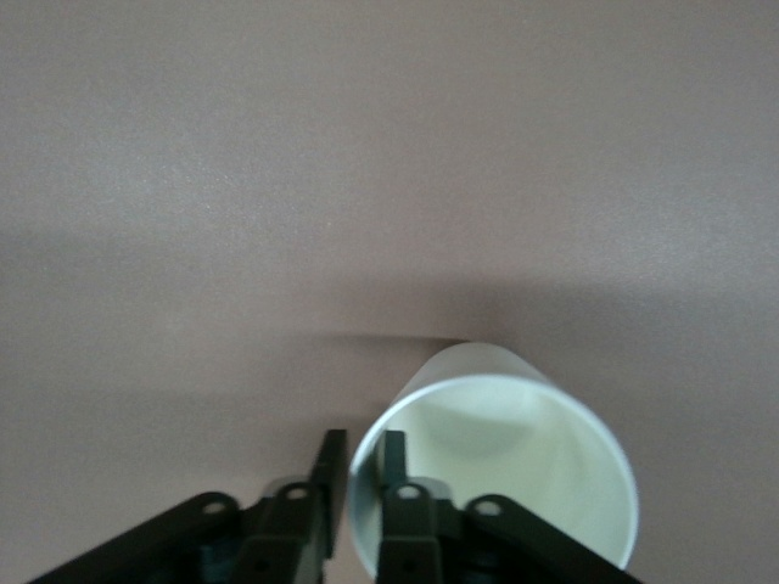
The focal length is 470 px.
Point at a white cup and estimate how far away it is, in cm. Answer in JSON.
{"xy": [488, 426], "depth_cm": 19.8}
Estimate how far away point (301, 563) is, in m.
0.097
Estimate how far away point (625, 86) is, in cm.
19.9
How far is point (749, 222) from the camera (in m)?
0.206
